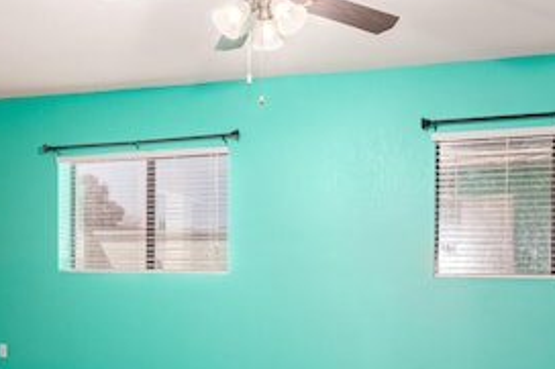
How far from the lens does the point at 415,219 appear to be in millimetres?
4412

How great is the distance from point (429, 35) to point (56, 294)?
335 cm

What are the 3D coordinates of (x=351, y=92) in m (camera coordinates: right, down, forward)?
(0.49, -0.61, 4.59)

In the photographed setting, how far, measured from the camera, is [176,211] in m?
4.86

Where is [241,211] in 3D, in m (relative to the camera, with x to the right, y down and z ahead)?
(-0.28, 0.21, 4.70)

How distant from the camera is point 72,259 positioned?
5.06m

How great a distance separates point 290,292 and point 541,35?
7.26 ft

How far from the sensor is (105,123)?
5026 millimetres

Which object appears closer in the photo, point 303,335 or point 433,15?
point 433,15

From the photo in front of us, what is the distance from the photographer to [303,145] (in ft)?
15.2

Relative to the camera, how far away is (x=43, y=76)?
4582mm

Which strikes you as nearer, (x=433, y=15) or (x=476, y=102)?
(x=433, y=15)

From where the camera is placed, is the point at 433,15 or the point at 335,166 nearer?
the point at 433,15

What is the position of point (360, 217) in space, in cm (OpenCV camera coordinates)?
(55, 24, 449)

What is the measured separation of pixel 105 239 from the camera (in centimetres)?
500

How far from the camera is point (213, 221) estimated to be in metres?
4.78

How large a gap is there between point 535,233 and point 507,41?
121 cm

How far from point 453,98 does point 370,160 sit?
655 mm

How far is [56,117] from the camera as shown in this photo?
513cm

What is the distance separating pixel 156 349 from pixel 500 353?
2425mm

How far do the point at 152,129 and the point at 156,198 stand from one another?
0.53 metres
